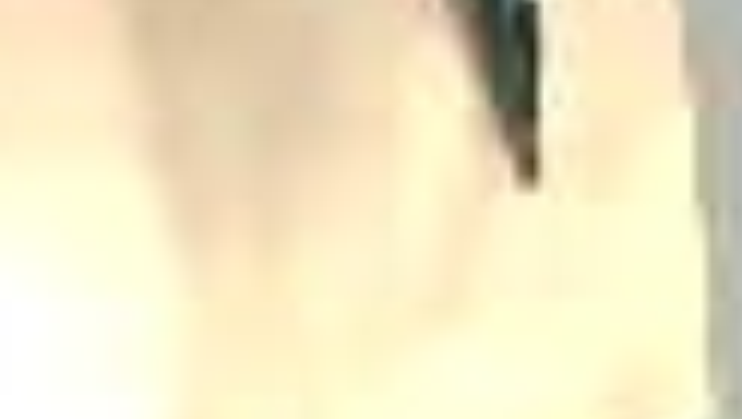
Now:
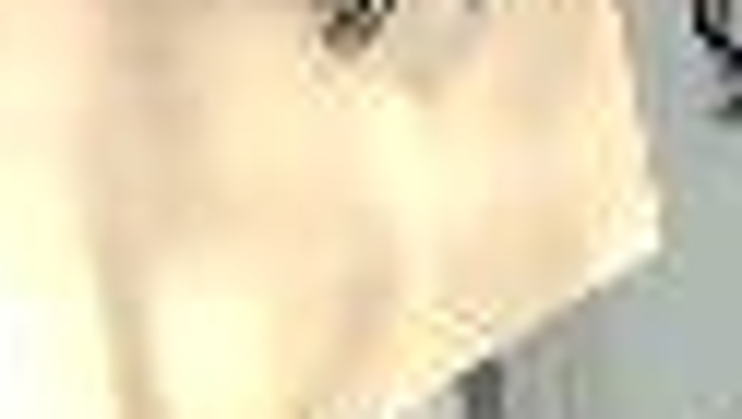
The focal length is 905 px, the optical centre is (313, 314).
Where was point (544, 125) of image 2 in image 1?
[610, 299]
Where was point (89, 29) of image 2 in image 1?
[194, 150]
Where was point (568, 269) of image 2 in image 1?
out of view
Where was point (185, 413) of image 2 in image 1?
out of view
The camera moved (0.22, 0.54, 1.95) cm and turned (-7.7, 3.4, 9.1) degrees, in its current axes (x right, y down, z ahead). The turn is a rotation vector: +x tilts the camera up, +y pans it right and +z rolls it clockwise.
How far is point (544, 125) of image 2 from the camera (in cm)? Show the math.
In image 1: (610, 299)
Lens distortion: too large to triangulate
Depth by eye ≈ 63.8 cm
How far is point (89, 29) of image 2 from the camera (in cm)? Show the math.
In image 1: (194, 150)
Lens distortion: too large to triangulate
Depth by eye ≈ 41.2 cm
